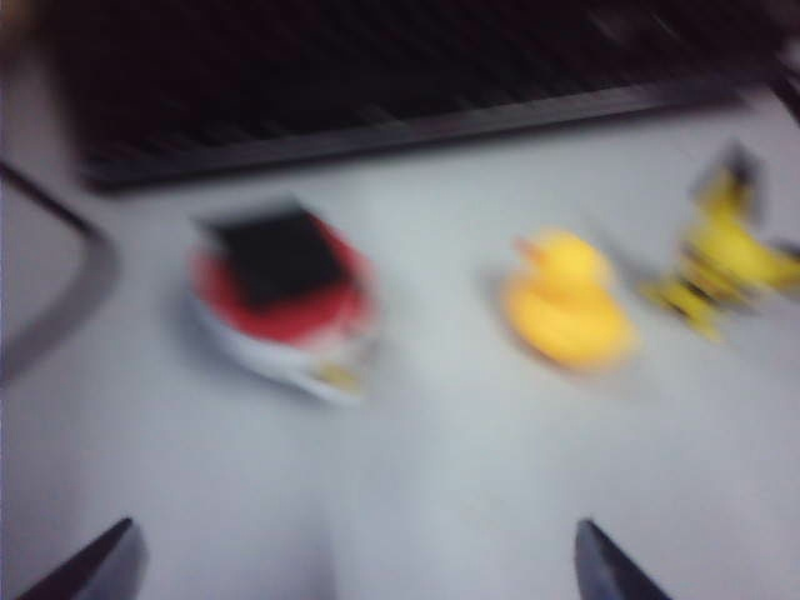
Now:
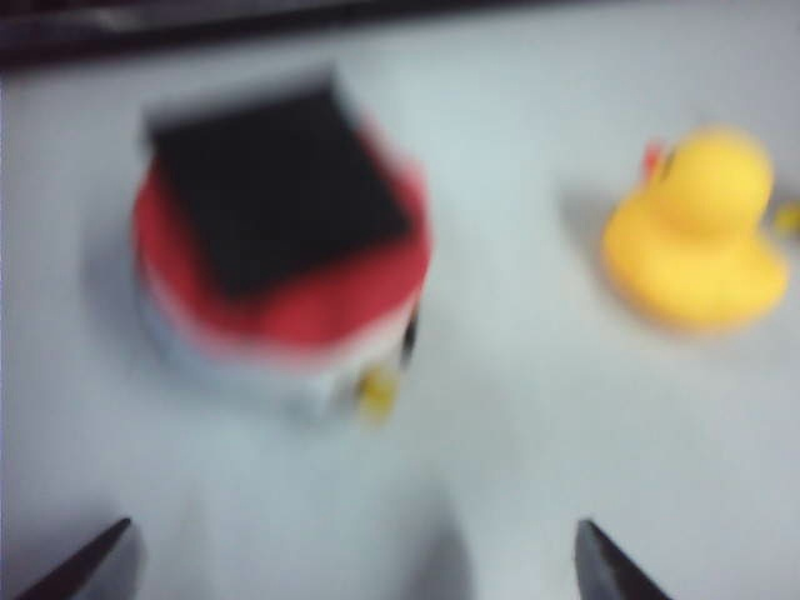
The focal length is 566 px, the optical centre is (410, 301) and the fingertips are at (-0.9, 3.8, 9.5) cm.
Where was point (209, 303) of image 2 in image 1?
[240, 310]
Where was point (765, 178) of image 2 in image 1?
[599, 260]
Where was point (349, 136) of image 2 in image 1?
[313, 232]
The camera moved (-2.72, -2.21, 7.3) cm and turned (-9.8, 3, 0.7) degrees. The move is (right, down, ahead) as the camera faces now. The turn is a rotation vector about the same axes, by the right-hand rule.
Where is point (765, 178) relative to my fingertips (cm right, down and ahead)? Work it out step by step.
In image 1: (599, 260)
Lens distortion: small
Corrected for the turn = (599, 260) rotated by (9.8, -3, -0.7) degrees = (570, 160)
Shift in x = 570 − 765 = -195 px
Pixels from centre = 570 − 410 = 160 px
Depth = (focal length × move right − pixels from centre × move ahead) / shift = (566 × (-2.72) − 160 × 7.3) / (-195) = (-1539.52 − 1168) / (-195) = -2707.52 / (-195) = 13.9 cm
Right of the camera = (x − centre x) × depth / focal length = (765 − 410) × 13.9 / 566 = 8.7 cm
Down from the camera = (y − centre y) × depth / focal length = (178 − 301) × 13.9 / 566 = -3.0 cm
From the fingertips = (right, down, depth) − fingertips = (8.7, -3.0, 13.9) − (-0.9, 3.8, 9.5) = (9.6, -6.8, 4.4) cm
Between the fingers? no
